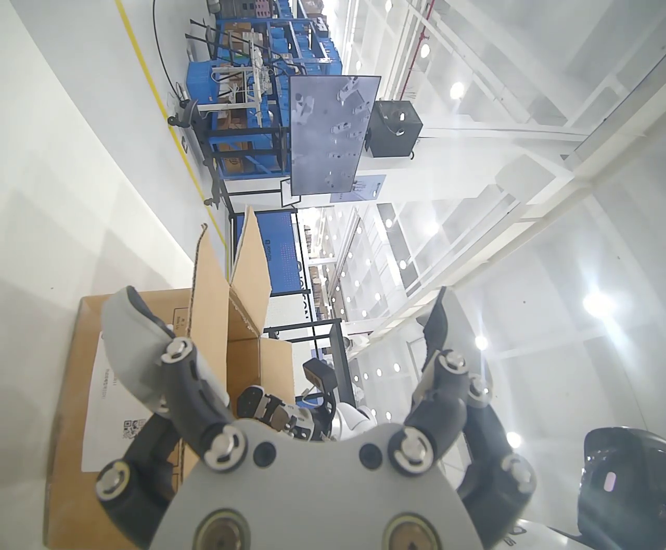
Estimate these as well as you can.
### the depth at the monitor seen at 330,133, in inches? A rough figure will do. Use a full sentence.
The camera is separated from the monitor seen at 330,133 by 104 in.

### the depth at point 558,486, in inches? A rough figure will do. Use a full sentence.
The camera is separated from point 558,486 by 133 in.

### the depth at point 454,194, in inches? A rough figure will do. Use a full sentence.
The camera is separated from point 454,194 by 164 in.

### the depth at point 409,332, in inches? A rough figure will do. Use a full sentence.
The camera is separated from point 409,332 by 227 in.

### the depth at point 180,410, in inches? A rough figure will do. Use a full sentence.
The camera is separated from point 180,410 by 3 in.

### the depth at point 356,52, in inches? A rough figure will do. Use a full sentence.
The camera is separated from point 356,52 by 190 in.

